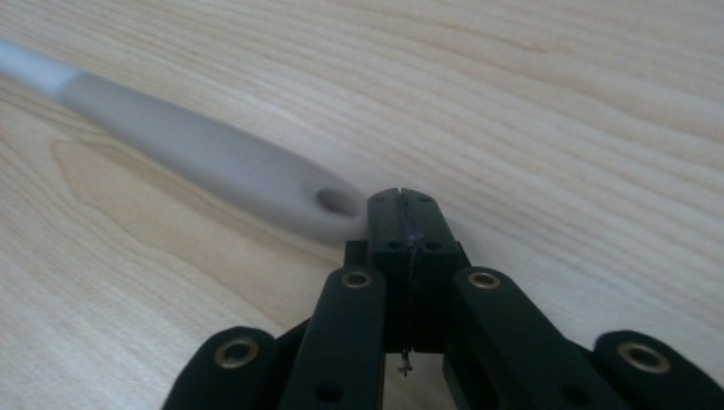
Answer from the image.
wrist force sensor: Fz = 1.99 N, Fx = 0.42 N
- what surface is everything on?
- Light wood-grain surface
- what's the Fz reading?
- 1.99 N
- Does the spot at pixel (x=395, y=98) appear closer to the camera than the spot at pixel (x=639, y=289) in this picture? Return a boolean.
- False
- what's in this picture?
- A long grey handle with a hole near its end lies on a light wood-grain surface, with a closed black gripper in front of it.
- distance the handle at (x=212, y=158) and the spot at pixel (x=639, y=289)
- 135mm.
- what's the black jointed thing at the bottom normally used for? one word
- Gripping
